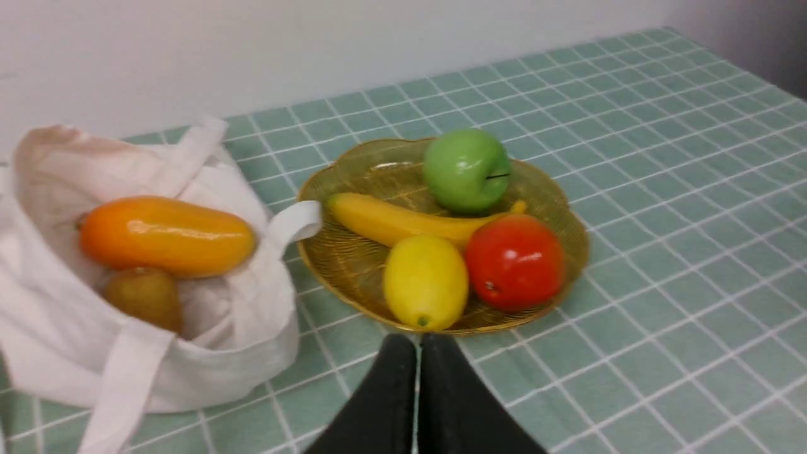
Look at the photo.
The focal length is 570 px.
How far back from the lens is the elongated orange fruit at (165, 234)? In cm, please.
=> about 39.0 cm
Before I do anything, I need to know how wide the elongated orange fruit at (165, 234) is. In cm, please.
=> about 5.0 cm
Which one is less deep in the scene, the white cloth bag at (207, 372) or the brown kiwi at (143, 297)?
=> the white cloth bag
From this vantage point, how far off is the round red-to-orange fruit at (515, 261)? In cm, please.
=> about 41.1 cm
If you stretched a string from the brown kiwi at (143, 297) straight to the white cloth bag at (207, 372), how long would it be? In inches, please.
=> about 3.6 in
